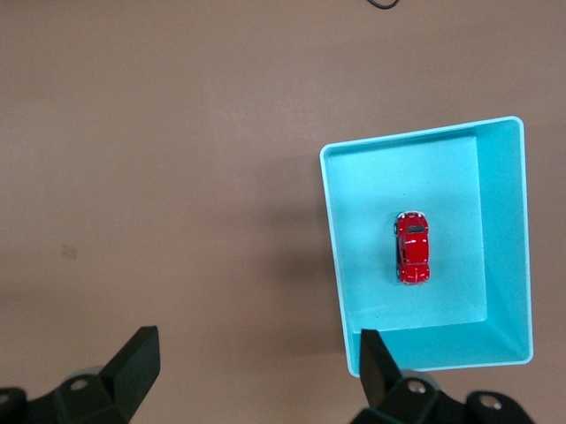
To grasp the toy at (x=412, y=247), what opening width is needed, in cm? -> roughly 4.6 cm
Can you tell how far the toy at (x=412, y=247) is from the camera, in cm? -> roughly 49.5 cm
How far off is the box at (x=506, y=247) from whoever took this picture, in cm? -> roughly 45.9 cm
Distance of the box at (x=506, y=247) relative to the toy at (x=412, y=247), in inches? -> roughly 4.7 in
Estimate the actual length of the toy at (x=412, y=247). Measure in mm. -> roughly 107 mm
